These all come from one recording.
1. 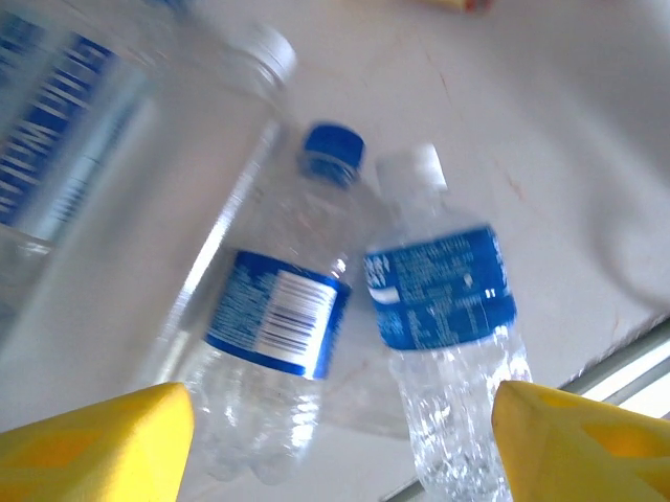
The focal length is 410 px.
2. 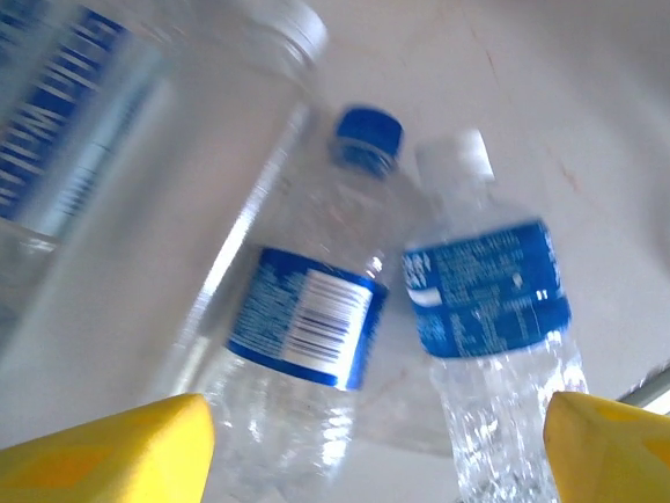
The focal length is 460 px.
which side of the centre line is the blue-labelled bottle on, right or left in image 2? right
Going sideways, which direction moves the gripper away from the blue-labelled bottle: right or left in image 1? left
